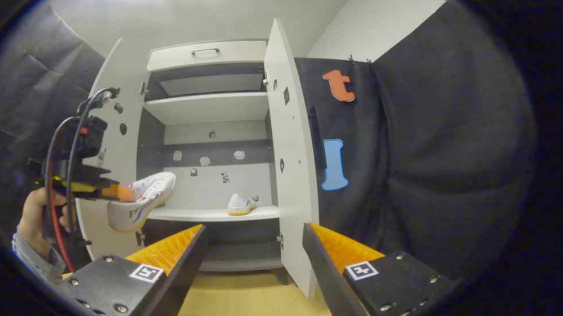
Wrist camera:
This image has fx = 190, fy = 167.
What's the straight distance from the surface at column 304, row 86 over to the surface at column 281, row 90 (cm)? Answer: 74.1
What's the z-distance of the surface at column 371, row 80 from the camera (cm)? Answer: 116.7
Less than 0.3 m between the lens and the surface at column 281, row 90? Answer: no
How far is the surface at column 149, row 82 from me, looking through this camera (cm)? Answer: 55.7
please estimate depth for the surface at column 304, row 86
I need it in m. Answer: 1.094
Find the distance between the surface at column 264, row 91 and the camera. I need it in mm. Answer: 728
